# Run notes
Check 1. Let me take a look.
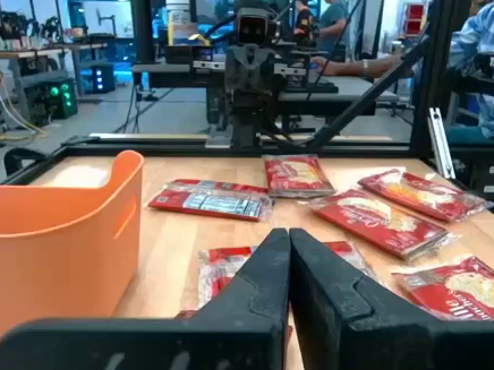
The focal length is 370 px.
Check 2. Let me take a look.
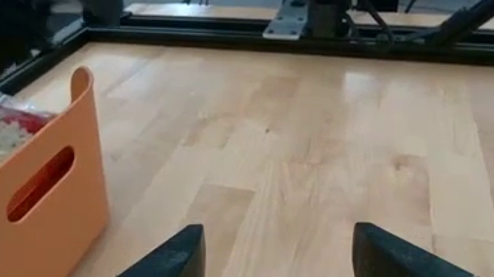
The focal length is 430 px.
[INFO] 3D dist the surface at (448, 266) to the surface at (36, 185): 24 cm.
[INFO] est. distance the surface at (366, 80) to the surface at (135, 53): 33 cm.
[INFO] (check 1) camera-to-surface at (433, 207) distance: 51 cm.
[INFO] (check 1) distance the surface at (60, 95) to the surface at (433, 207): 509 cm.
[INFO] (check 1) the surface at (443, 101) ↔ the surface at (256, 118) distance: 37 cm.
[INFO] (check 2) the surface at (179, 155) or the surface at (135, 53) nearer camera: The surface at (179, 155).
